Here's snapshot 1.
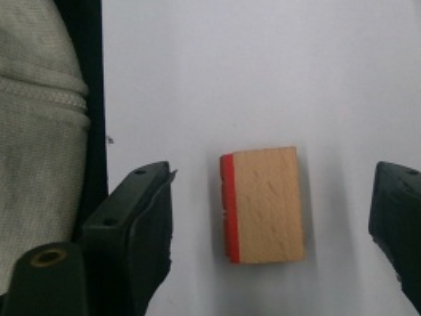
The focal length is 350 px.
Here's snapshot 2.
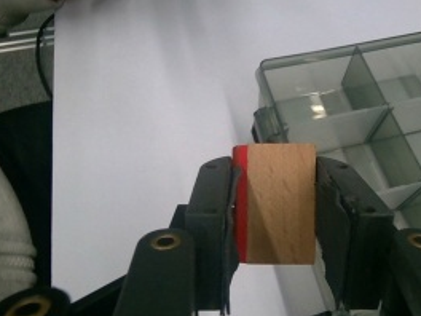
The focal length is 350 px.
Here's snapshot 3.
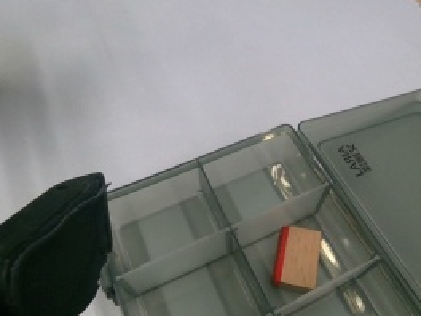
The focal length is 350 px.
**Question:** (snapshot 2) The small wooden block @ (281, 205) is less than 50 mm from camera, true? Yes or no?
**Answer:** no

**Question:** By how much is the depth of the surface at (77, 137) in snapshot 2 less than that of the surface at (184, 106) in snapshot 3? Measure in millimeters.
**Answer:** 44 mm

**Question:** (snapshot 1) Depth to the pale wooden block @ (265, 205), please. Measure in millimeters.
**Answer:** 108 mm

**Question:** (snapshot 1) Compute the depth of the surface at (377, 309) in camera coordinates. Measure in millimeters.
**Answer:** 115 mm

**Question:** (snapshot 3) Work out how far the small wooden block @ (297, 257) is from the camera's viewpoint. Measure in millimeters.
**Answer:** 200 mm

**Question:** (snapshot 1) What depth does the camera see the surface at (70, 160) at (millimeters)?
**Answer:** 187 mm

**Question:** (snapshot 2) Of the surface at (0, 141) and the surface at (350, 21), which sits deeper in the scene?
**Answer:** the surface at (0, 141)

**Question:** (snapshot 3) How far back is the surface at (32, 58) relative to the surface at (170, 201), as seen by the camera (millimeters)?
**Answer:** 91 mm

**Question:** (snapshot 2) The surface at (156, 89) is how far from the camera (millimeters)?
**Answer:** 258 mm

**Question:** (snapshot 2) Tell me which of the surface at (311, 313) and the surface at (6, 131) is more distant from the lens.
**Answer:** the surface at (6, 131)

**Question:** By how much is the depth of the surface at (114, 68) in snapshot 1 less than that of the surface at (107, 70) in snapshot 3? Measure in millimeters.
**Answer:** 172 mm

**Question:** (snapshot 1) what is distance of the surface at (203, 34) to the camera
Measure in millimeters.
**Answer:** 135 mm

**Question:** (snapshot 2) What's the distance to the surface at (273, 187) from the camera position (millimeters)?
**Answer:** 86 mm

